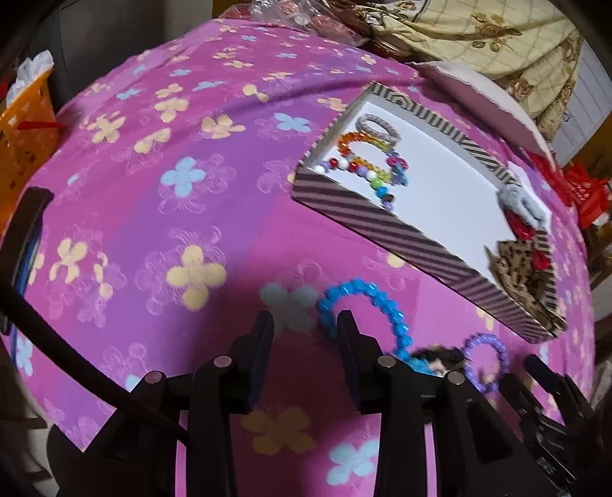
Between the spot at pixel (399, 138) and the spot at pixel (243, 400), the greater distance from the camera belongs to the spot at pixel (399, 138).
The camera is separated from the spot at pixel (355, 431) by 0.118 m.
Along the camera's viewing axis, the spot at pixel (438, 303) is 0.168 m out.
Looking through the camera, the spot at pixel (292, 289) is about 0.150 m away.
